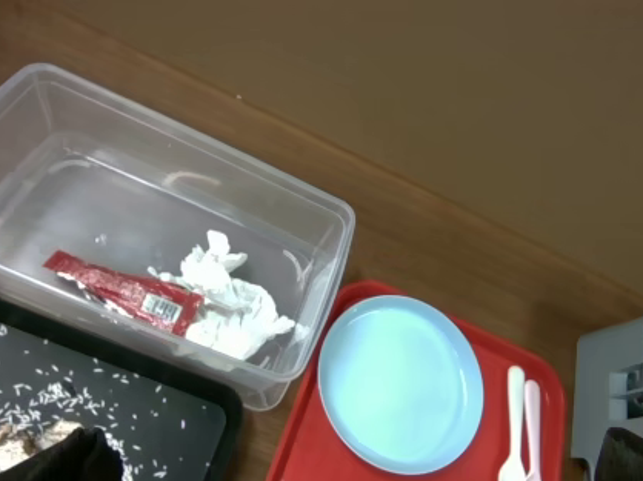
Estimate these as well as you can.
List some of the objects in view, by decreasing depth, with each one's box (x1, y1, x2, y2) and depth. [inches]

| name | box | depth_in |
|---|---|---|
| light blue plate | [318, 295, 483, 475] | 20.8 |
| crumpled white tissue | [148, 231, 295, 360] | 18.7 |
| red wrapper | [45, 250, 203, 337] | 17.5 |

